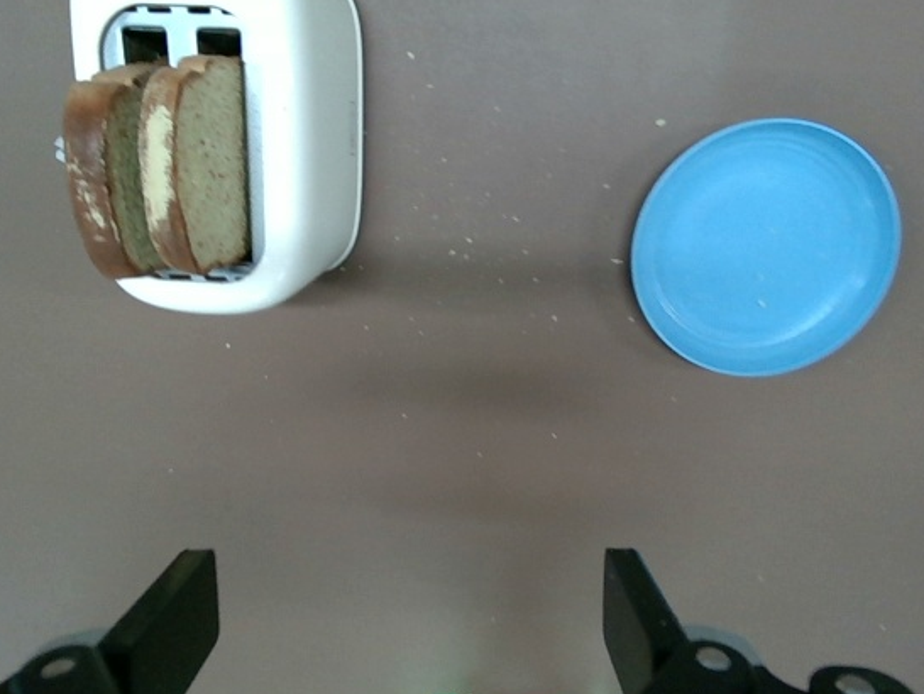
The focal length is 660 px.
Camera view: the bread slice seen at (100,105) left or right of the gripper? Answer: left
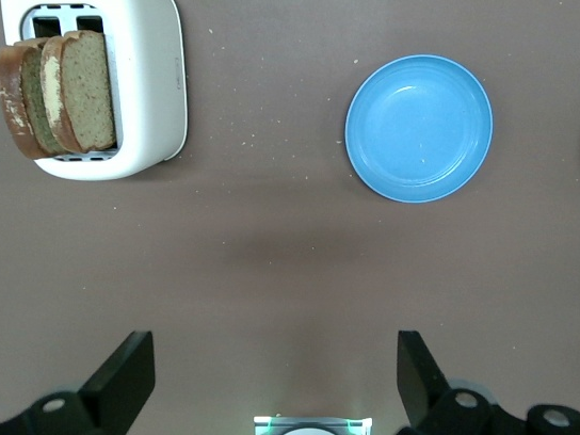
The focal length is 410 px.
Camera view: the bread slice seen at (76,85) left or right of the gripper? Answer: left
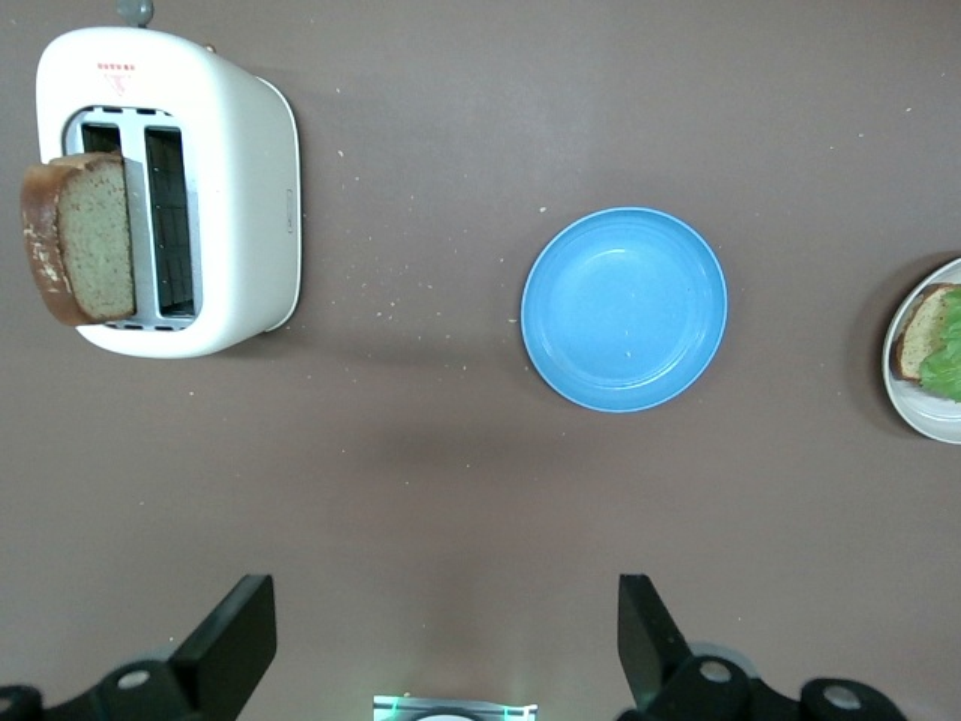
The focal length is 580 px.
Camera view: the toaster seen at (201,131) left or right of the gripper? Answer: left
